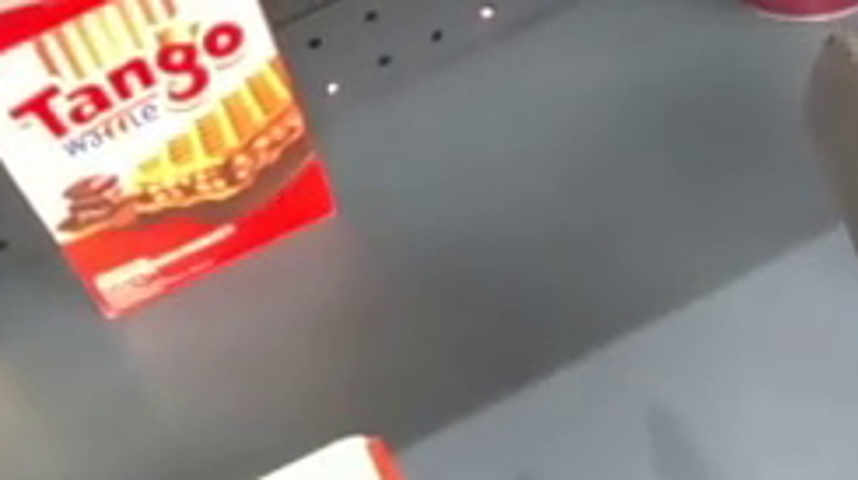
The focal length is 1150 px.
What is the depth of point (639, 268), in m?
0.39
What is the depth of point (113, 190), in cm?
39.1
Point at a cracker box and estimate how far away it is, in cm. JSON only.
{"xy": [99, 29], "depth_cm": 34.7}
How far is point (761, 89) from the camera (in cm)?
43.2
